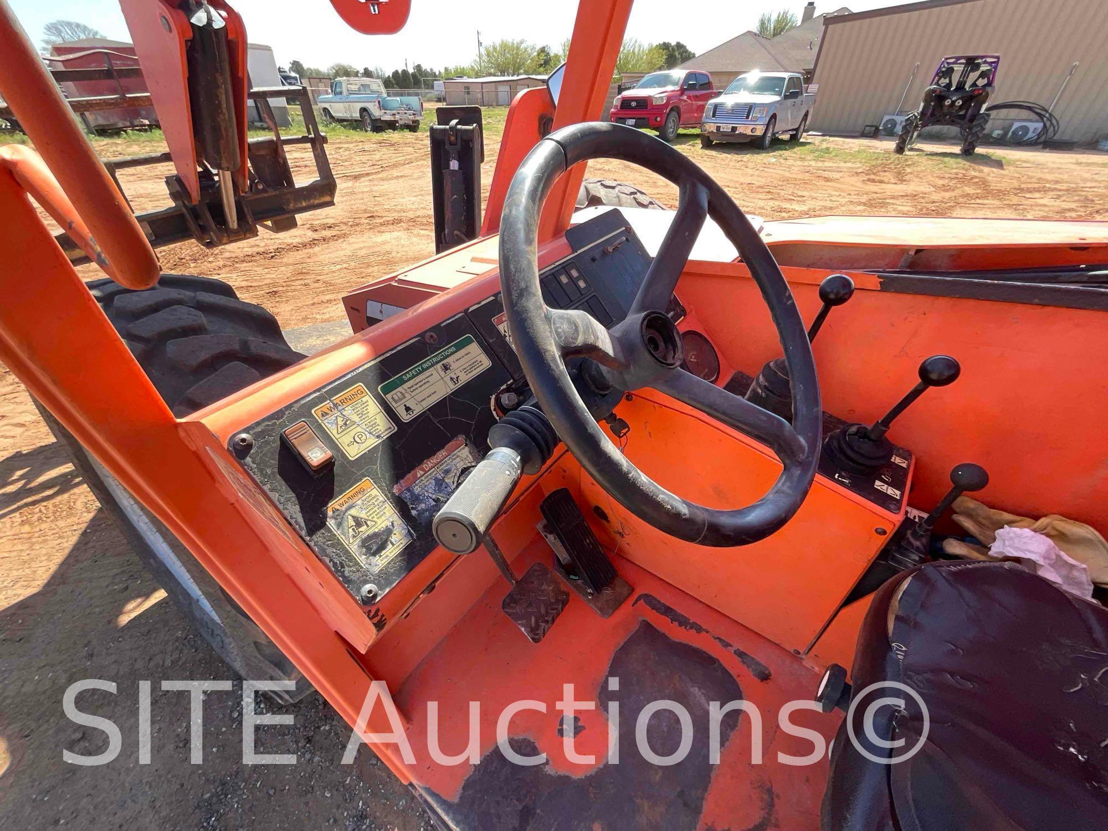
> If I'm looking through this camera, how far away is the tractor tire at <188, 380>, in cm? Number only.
131.8
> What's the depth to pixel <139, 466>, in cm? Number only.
76.3
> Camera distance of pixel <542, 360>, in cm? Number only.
70.5
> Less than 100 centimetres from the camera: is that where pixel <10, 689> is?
No
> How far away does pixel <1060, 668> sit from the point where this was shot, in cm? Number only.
79.6
